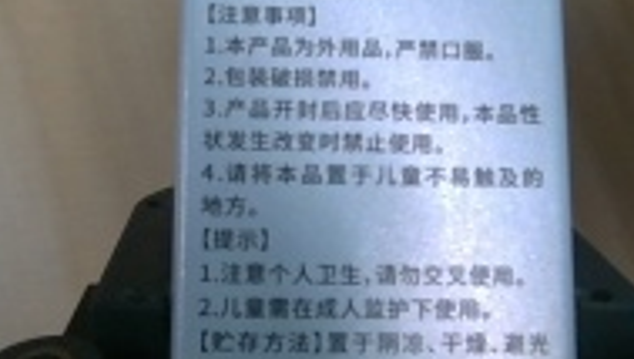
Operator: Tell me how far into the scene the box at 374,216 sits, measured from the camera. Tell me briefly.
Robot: It's roughly 0.072 m from the lens.
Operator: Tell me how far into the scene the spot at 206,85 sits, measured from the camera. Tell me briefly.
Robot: It's roughly 0.072 m from the lens.
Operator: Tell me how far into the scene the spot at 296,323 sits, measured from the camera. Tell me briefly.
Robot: It's roughly 0.069 m from the lens.
